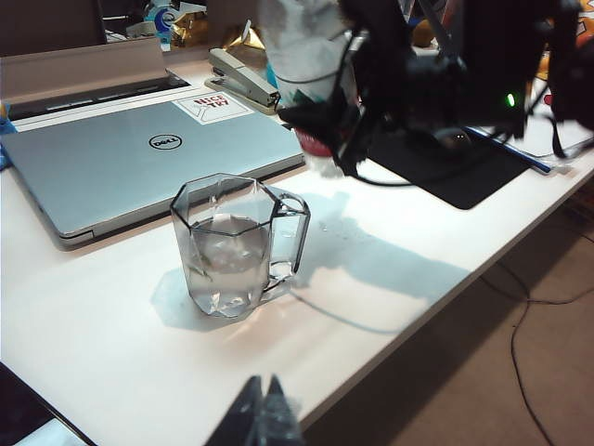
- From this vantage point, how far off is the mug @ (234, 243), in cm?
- 30.1cm, roughly.
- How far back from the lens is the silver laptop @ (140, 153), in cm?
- The camera is 51.0cm from the silver laptop @ (140, 153).
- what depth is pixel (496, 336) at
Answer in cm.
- Somewhere near 129.7cm.
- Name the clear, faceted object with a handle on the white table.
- A glass mug
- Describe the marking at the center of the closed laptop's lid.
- It is a dark circular logo with the word DELL inside it.
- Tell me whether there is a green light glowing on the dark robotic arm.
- Yes, there is.
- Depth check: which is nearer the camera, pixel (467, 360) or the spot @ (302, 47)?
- The closer one is the spot @ (302, 47).
